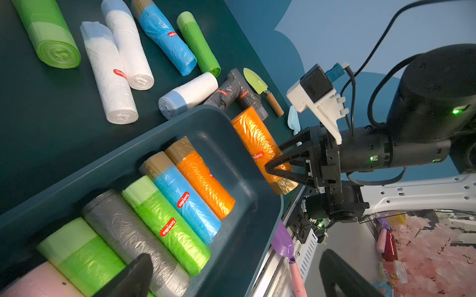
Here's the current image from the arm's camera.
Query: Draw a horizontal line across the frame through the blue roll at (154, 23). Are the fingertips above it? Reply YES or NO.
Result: NO.
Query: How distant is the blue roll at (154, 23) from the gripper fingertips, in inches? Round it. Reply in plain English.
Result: The blue roll at (154, 23) sits 16 in from the gripper's fingertips.
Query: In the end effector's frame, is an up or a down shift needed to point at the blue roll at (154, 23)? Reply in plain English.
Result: In the tool frame, the vertical direction toward the blue roll at (154, 23) is up.
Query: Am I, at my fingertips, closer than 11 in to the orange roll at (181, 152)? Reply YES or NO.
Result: YES
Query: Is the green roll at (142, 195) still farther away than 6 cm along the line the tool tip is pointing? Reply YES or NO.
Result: YES
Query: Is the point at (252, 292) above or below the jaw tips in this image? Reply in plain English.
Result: The point at (252, 292) appears below the jaw tips in the image.
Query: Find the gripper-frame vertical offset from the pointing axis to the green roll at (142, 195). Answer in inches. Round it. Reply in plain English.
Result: The gripper's vertical error to the green roll at (142, 195), expressed in its own frame, is 2 in down.
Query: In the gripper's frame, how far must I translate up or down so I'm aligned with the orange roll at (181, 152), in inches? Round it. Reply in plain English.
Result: The up/down move of the end effector in its own frame that lines it up with the orange roll at (181, 152) is 1 in down.
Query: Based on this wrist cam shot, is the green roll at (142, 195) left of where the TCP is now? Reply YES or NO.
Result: YES
